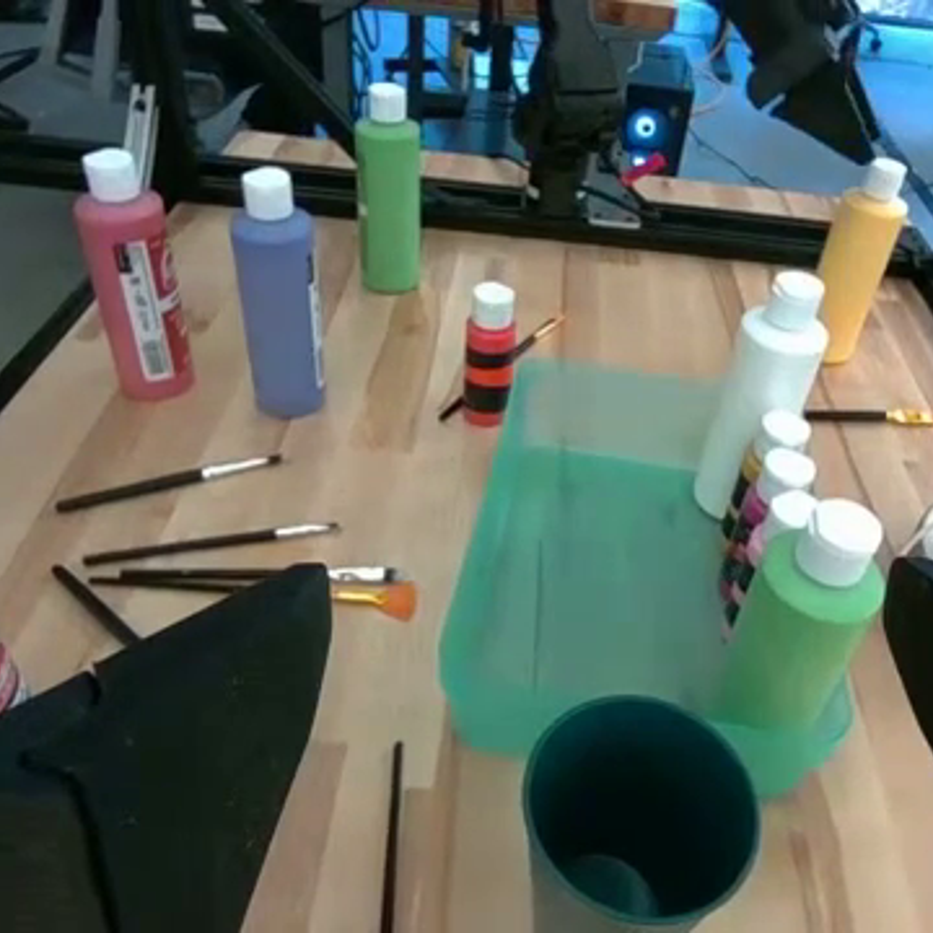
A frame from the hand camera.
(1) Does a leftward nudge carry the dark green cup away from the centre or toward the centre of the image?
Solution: toward the centre
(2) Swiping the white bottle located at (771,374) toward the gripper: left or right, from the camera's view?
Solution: left
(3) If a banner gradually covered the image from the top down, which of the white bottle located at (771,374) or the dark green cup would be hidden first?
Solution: the white bottle
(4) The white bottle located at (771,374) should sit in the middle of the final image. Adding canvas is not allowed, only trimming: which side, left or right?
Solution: left
